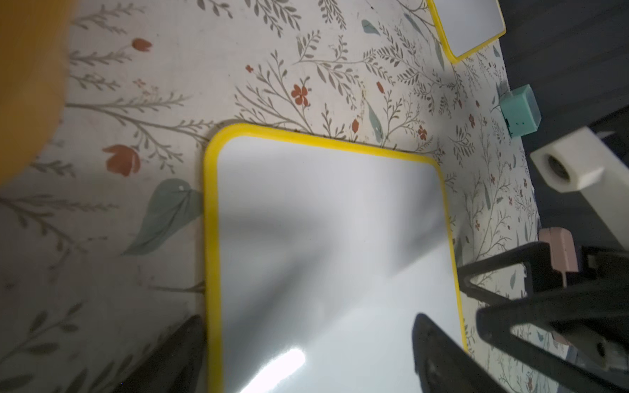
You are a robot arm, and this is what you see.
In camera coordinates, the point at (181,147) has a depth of 100 millimeters.
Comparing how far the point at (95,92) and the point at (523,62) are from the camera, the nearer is the point at (95,92).
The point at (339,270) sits 144 millimeters from the camera.
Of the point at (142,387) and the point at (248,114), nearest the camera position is the point at (142,387).
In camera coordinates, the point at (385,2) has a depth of 215 millimeters.
